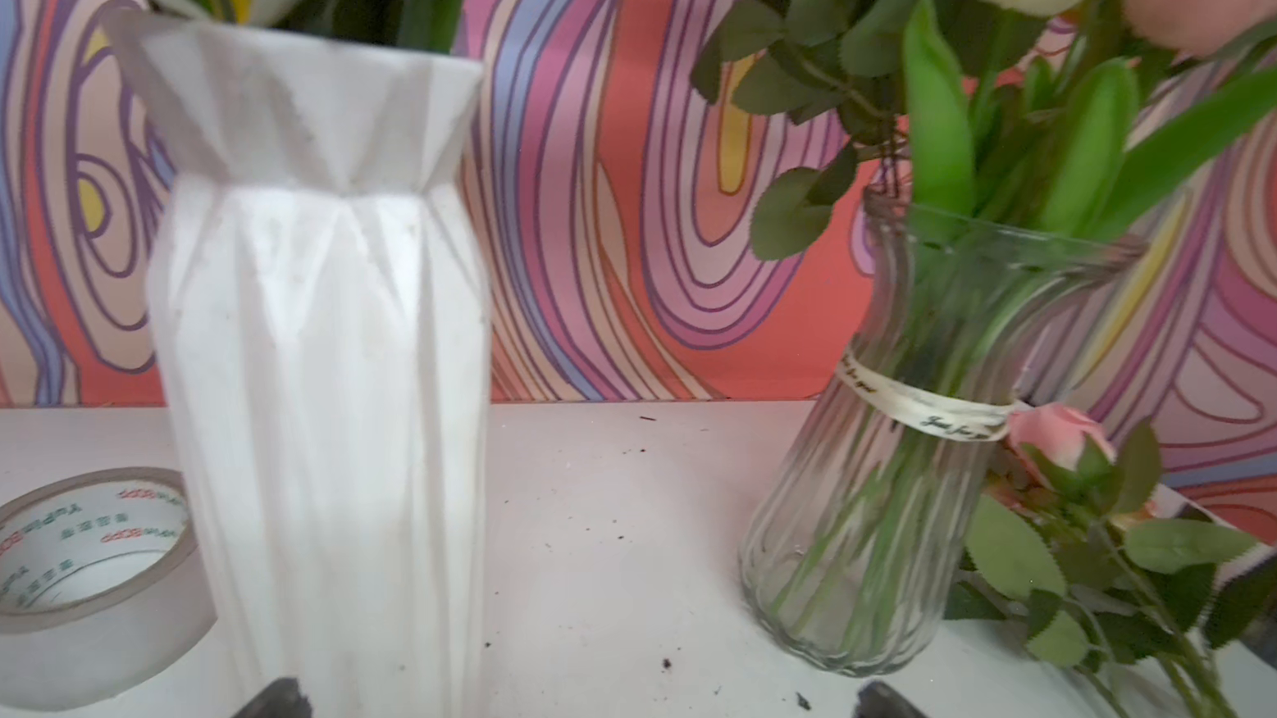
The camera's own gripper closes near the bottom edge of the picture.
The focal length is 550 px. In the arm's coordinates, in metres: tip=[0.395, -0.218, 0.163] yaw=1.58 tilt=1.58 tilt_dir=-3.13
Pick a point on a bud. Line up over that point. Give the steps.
Bud: at (1058, 435)
Where the gripper would land: below the picture
Offset right in the picture ~ 0.329 m
Offset up in the picture ~ 0.249 m
Picture right, in the arm's axes = (cos(yaw), sin(yaw)) = (cos(1.58), sin(1.58)) = (-0.009, 1.000)
Picture up, in the arm's axes = (-sin(yaw), cos(yaw)) = (-1.000, -0.009)
Move = offset right * picture right + offset up * picture up = 0.329 * (-0.009, 1.000) + 0.249 * (-1.000, -0.009) = (-0.252, 0.327) m
New position = tip + move = (0.395, -0.218) + (-0.252, 0.327) = (0.143, 0.109) m
Distance to move = sqrt((-0.252)**2 + 0.327**2) = 0.413 m
Already lined up (within 0.02 m)? 0.413 >= 0.02, so no
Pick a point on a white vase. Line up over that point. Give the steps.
White vase: at (326, 427)
Where the gripper would land: below the picture
Offset right in the picture ~ -0.055 m
Offset up in the picture ~ 0.037 m
Picture right, in the arm's axes = (cos(yaw), sin(yaw)) = (cos(1.58), sin(1.58)) = (-0.009, 1.000)
Picture up, in the arm's axes = (-sin(yaw), cos(yaw)) = (-1.000, -0.009)
Move = offset right * picture right + offset up * picture up = -0.055 * (-0.009, 1.000) + 0.037 * (-1.000, -0.009) = (-0.037, -0.055) m
New position = tip + move = (0.395, -0.218) + (-0.037, -0.055) = (0.358, -0.273) m
Distance to move = sqrt((-0.037)**2 + (-0.055)**2) = 0.066 m
Already lined up (within 0.02 m)? 0.066 >= 0.02, so no
